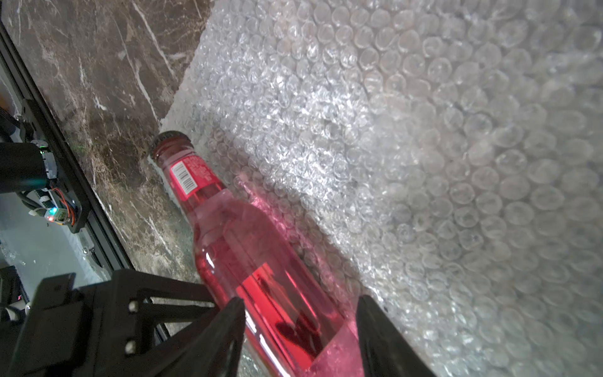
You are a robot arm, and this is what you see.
- Give the distance from the end effector fingertips to the wrap seen at (424, 163).
[a] 2 cm
[b] 9 cm
[c] 4 cm
[d] 1 cm
- [b]
